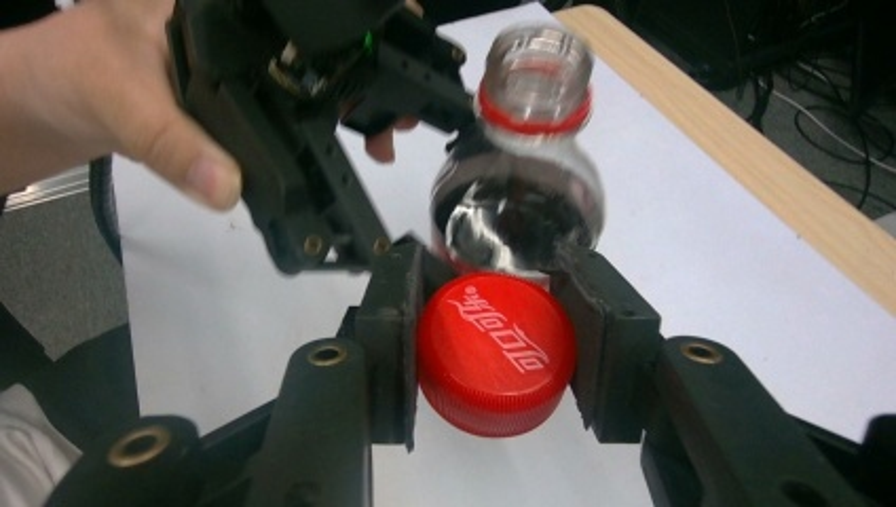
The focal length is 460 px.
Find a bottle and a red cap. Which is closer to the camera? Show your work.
Bottle: pixel (518, 191), depth ≈ 14.2 cm
Red cap: pixel (495, 341), depth ≈ 8.6 cm
Depths: 8.6 < 14.2
Answer: red cap
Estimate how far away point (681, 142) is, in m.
0.420
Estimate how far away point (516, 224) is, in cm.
14.4
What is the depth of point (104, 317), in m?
1.017
